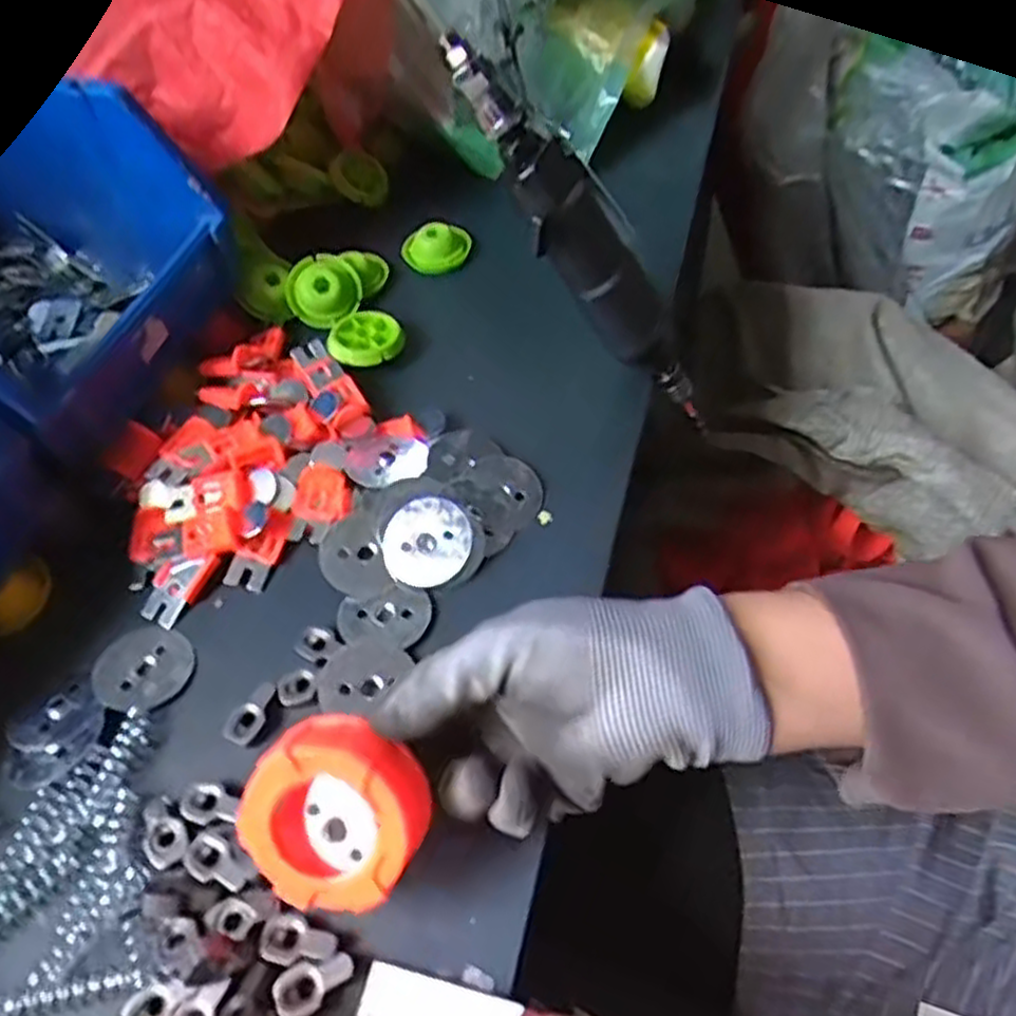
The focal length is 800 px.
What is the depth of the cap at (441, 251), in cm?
57.7
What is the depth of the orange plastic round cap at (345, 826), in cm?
29.8
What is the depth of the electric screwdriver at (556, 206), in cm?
43.6
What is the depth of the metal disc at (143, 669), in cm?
39.6
